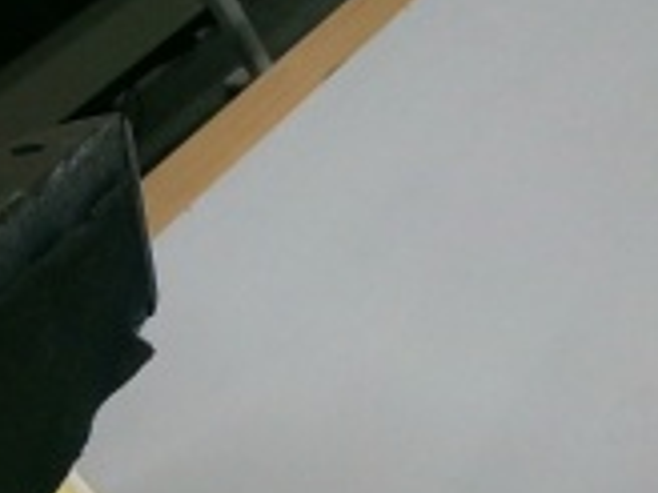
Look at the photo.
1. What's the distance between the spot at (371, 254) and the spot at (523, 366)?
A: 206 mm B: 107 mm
B
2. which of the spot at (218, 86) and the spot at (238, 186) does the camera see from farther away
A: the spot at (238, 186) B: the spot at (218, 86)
B
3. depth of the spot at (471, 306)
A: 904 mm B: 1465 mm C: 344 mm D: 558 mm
C
